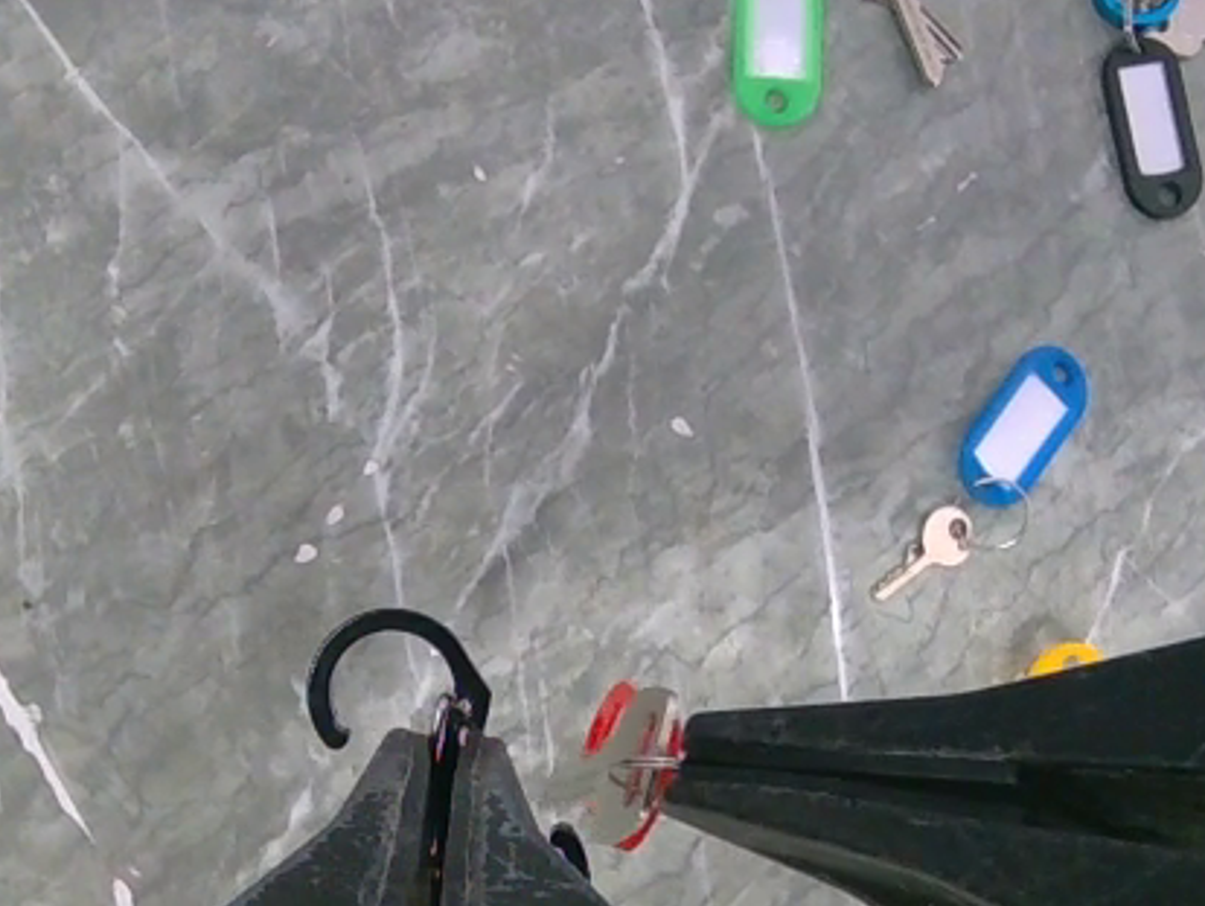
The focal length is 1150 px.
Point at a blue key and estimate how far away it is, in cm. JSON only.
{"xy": [1017, 426], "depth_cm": 28.5}
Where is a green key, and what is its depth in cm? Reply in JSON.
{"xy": [772, 27], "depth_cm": 27.9}
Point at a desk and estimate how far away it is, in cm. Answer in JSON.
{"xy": [10, 263], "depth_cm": 24.3}
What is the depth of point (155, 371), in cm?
24.8
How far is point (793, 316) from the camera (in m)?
0.28
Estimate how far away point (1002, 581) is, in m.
0.29
